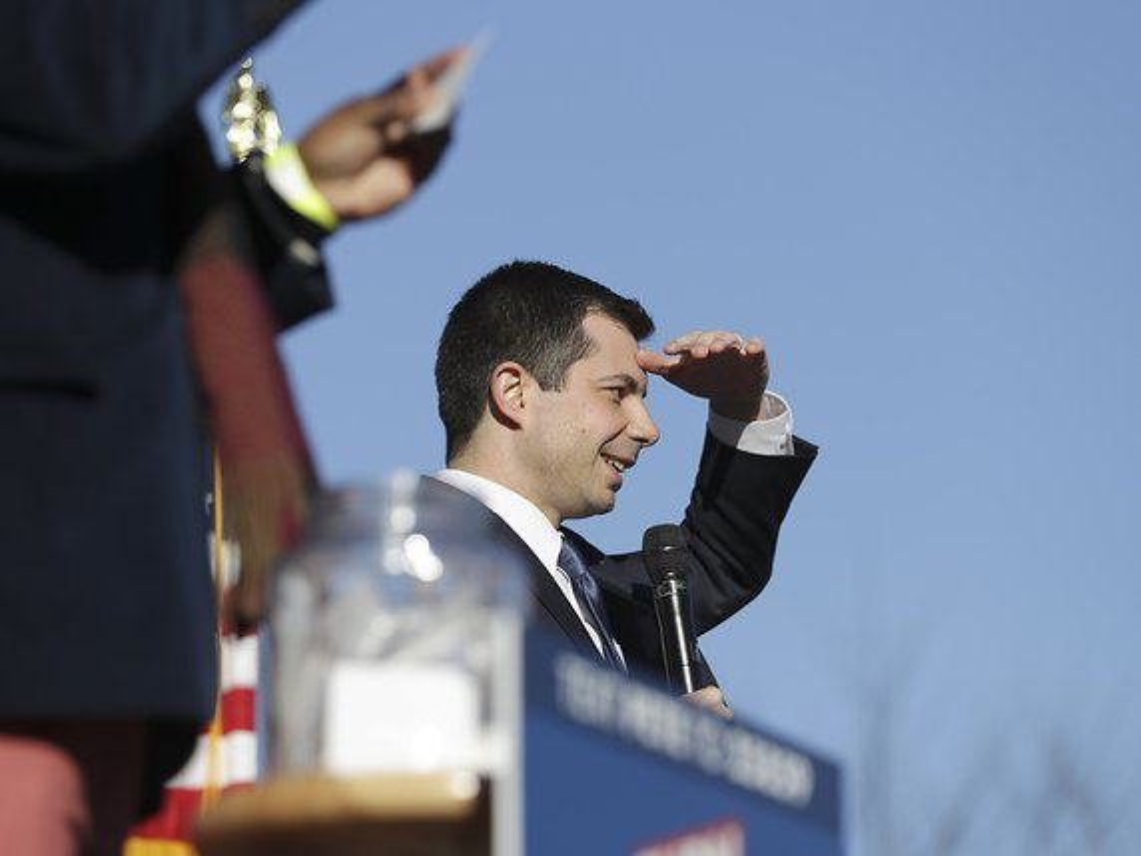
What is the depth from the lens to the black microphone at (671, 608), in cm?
906.2
